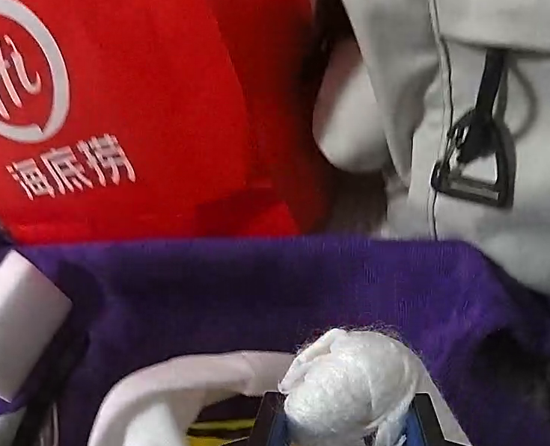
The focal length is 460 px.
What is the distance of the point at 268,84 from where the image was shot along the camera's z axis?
0.20m

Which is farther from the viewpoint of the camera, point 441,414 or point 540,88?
point 540,88

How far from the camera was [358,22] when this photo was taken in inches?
6.39

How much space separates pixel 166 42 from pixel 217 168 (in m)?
0.06

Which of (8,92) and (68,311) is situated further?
(68,311)

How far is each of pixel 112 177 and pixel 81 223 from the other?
54 millimetres

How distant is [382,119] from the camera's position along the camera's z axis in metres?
0.19

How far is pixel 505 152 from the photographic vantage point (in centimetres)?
15.5

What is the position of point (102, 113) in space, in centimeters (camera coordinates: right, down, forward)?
(-7.9, -5.1, 19.6)

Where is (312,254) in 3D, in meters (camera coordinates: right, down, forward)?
(0.017, 0.014, 0.211)

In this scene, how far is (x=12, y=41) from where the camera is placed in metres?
0.17

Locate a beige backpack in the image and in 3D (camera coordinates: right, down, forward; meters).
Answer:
(458, 81), at (0.067, -0.056, 0.159)

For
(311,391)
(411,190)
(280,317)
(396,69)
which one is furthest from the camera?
(280,317)

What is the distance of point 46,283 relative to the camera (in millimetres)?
255

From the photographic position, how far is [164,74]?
0.582 feet

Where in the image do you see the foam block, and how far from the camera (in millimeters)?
(9,327), 233 millimeters

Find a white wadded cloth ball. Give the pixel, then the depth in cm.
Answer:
(353, 387), 10.2 cm

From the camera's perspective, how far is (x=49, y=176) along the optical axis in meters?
0.24

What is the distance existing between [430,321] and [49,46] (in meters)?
0.20

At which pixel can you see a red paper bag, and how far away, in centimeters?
(76, 43), 17.2 centimeters

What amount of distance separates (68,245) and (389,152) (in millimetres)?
201
